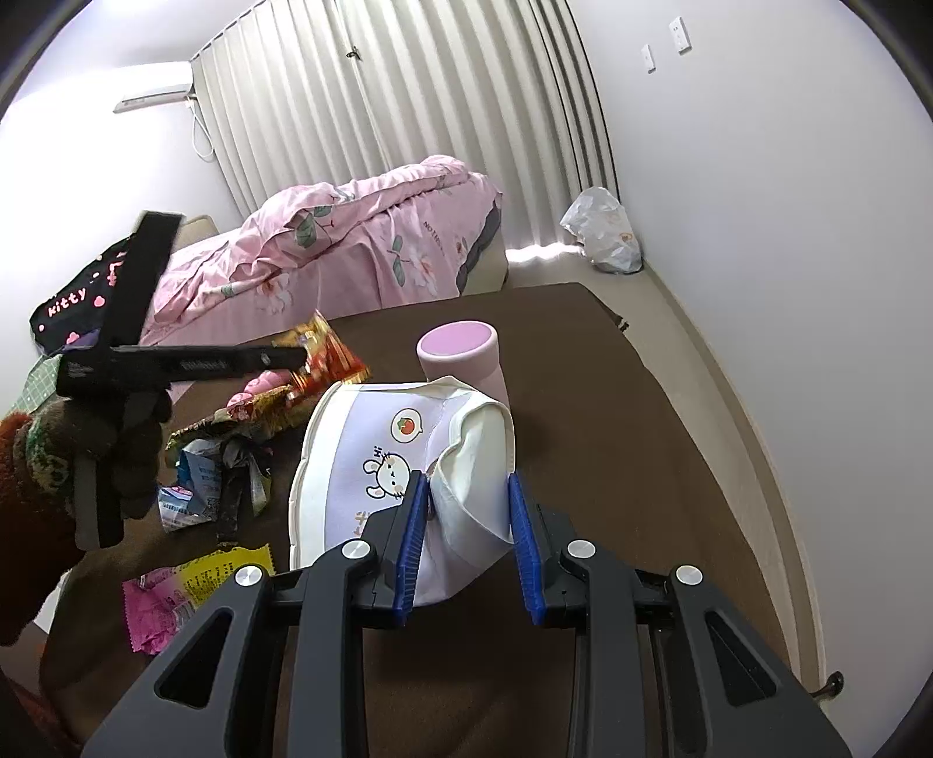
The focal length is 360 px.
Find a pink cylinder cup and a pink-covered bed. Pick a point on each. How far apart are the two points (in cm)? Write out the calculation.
Pink cylinder cup: pixel (461, 356), depth ≈ 19.5 cm
Pink-covered bed: pixel (362, 245), depth ≈ 52.0 cm
Offset across the image ≈ 26.8 cm
Depth offset = 52.0 − 19.5 = 32.5 cm
Total distance = √(offset across the image² + depth offset²) = √(26.8² + 32.5²) = 42.1 cm
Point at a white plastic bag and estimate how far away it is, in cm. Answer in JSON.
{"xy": [604, 231], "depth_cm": 148.1}
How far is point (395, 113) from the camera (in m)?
1.695
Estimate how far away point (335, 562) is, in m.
0.069
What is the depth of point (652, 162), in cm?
103.0
